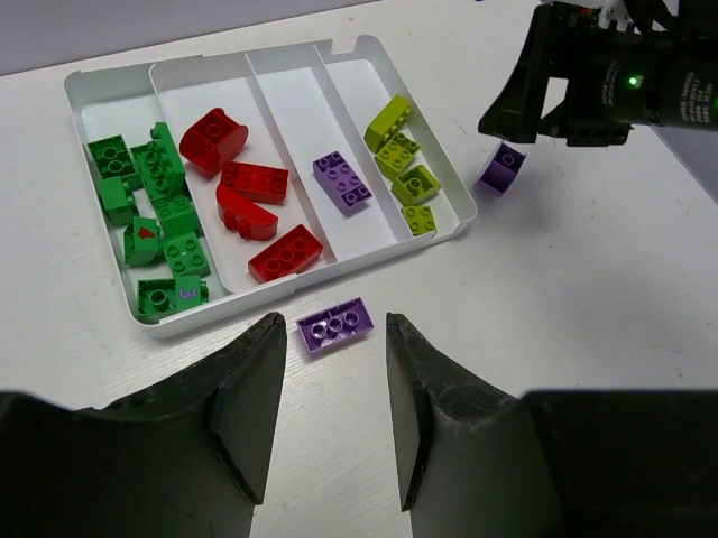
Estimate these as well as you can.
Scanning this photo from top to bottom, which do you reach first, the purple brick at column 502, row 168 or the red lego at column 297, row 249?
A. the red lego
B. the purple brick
B
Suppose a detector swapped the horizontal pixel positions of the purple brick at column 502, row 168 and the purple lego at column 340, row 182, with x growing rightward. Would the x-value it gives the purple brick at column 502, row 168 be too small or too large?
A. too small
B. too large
A
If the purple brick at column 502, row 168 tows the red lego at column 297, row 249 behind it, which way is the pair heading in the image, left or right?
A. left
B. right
B
